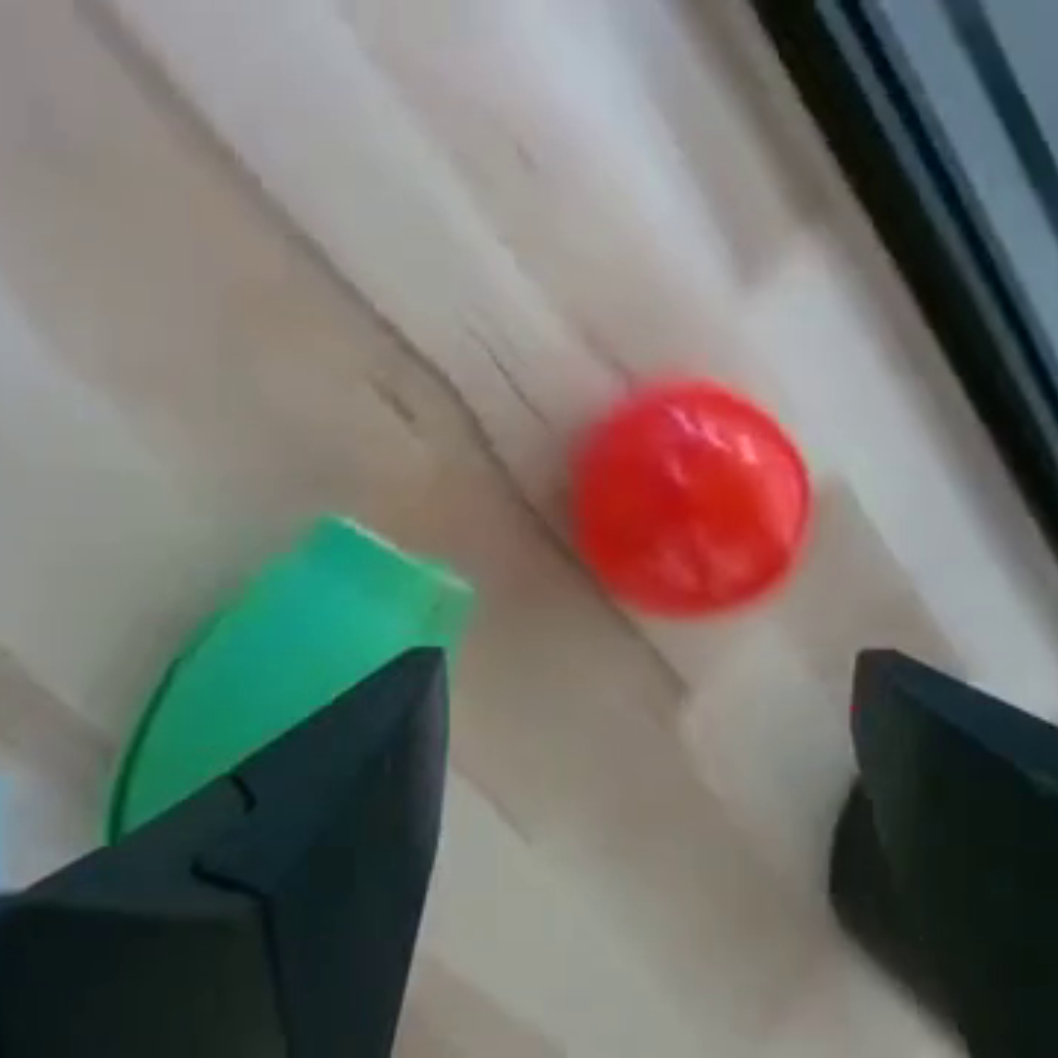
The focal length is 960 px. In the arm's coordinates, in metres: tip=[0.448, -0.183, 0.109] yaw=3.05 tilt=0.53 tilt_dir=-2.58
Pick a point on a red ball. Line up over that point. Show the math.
Red ball: at (692, 495)
Spot straight below the gripper: (467, 605)
Offset right in the image ≈ 0.050 m
Offset up in the image ≈ 0.020 m
Image right, in the arm's axes = (cos(yaw), sin(yaw)) = (cos(3.05), sin(3.05)) = (-0.996, 0.091)
Image up, in the arm's axes = (-sin(yaw), cos(yaw)) = (-0.091, -0.996)
Move = offset right × image right + offset up × image up = 0.050 × (-0.996, 0.091) + 0.020 × (-0.091, -0.996) = (-0.052, -0.015) m
Goal = tip + move = (0.448, -0.183) + (-0.052, -0.015) = (0.396, -0.198) m
Length of the move = √((-0.052)² + (-0.015)²) = 0.054 m
Lined up before moving (within 0.02 m)? 0.054 ≥ 0.02, so no
